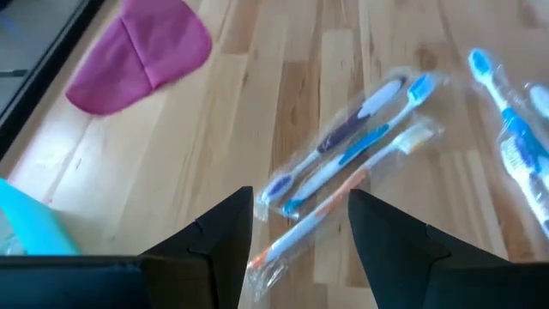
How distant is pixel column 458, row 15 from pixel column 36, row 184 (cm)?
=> About 49.4 cm apart.
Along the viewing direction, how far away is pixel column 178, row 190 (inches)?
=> Pixel column 178, row 190 sits about 10.2 in away.
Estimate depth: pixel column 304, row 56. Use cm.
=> That's 31.7 cm.
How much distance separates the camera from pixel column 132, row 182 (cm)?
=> The camera is 27.2 cm from pixel column 132, row 182.
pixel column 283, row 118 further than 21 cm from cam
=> yes
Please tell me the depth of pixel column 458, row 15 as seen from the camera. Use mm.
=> Roughly 306 mm from the viewpoint.
